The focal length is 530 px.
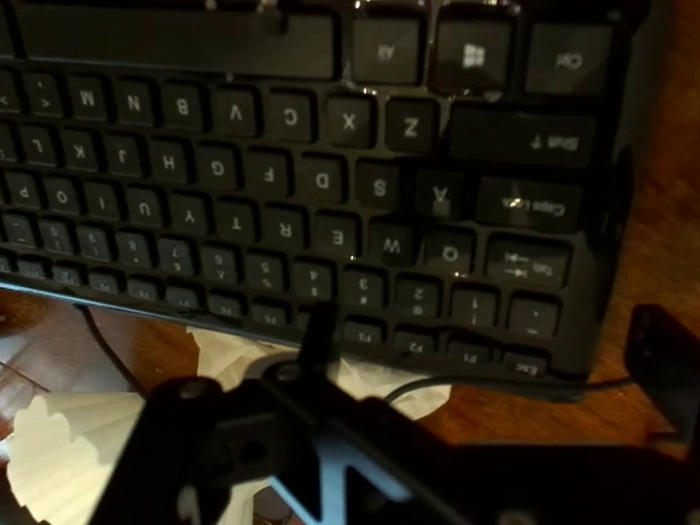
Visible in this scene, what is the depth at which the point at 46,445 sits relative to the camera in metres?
0.268

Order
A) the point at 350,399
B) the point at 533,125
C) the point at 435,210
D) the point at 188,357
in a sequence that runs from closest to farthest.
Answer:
1. the point at 350,399
2. the point at 533,125
3. the point at 435,210
4. the point at 188,357

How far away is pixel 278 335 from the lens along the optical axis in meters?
0.209

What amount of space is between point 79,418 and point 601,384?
22.9 centimetres

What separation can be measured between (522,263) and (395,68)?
0.220 ft

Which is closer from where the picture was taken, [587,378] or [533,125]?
[533,125]

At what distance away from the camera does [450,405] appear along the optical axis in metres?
0.230

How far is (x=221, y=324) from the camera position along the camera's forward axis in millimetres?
218

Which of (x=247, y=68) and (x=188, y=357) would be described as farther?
(x=188, y=357)

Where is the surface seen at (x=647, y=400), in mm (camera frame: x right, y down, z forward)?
(112, 52, 195)

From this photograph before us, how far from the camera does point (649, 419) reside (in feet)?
0.654

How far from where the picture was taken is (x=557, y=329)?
16.5cm

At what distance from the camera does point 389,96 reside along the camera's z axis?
0.499ft

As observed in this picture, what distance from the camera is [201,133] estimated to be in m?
0.180

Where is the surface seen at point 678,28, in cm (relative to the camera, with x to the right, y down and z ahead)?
(8.4, -6.0, 13.2)

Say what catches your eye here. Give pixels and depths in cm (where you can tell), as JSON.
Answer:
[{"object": "keyboard", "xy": [260, 164], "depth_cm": 17.4}, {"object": "cable", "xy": [421, 383]}]

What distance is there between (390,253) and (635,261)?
0.080 m

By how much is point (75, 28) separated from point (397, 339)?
0.145m
